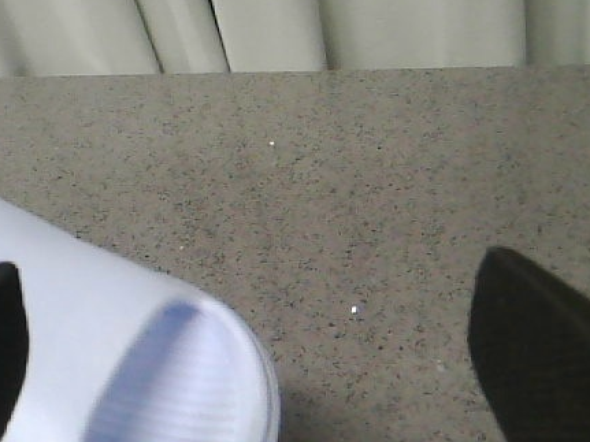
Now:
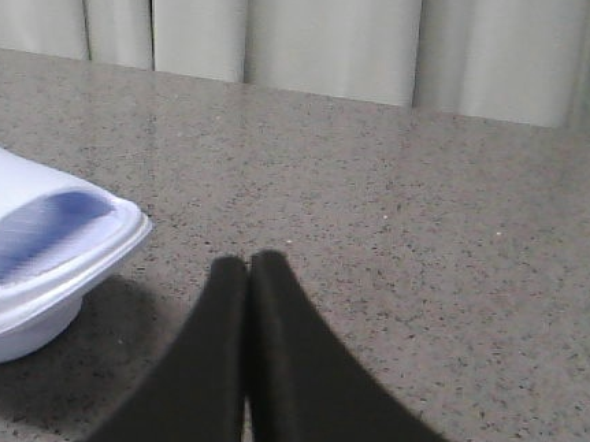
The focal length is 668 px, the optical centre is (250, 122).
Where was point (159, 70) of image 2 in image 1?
[236, 71]
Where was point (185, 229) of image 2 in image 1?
[304, 307]
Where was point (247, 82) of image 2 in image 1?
[332, 67]
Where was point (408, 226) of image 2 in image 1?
[556, 258]
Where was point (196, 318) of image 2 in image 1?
on the gripper
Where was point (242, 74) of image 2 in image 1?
[325, 58]
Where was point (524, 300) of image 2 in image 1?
out of view
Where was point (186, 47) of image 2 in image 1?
[259, 43]
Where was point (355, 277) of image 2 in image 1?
hidden
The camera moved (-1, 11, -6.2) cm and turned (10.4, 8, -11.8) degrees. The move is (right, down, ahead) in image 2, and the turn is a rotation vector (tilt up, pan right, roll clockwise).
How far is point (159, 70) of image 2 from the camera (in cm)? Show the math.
In image 1: (236, 71)
Lens distortion: small
Without the rotation = (236, 71) rotated by (-10.4, -8, 11.8) degrees = (140, 181)
Parallax in y = 181 − 70 = 111 px
Pixels from centre = 181 − 122 = 59 px
Depth = (focal length × move down − pixels from centre × move ahead) / parallax = (668 × 11 − 59 × (-6.2)) / 111 = (7348 − (-365.8)) / 111 = 7713.8 / 111 = 69.5 cm
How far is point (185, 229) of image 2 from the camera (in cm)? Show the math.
In image 1: (304, 307)
Lens distortion: small
Without the rotation = (304, 307) rotated by (-10.4, -8, 11.8) degrees = (156, 444)
Parallax in y = 444 − 229 = 215 px
Pixels from centre = 444 − 122 = 322 px
Depth = (focal length × move down − pixels from centre × move ahead) / parallax = (668 × 11 − 322 × (-6.2)) / 215 = (7348 − (-1996.4)) / 215 = 9344.4 / 215 = 43.5 cm
